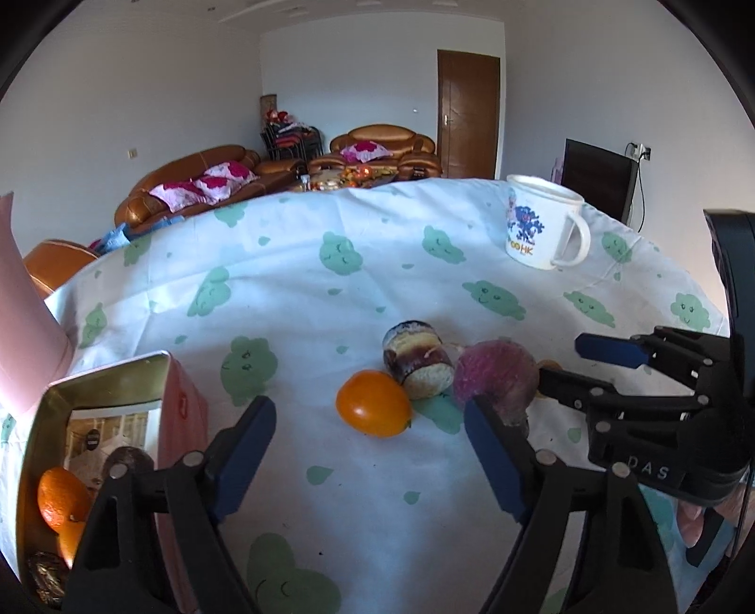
**Question:** If the photo were rotated 180 degrees, which side of the orange kumquat would the purple round fruit at column 496, row 380 be on, right or left?
**Answer:** left

**Question:** If a vertical line swept across the image from left to right, which would it hit last: the orange kumquat or the purple round fruit at column 496, row 380?
**Answer:** the purple round fruit

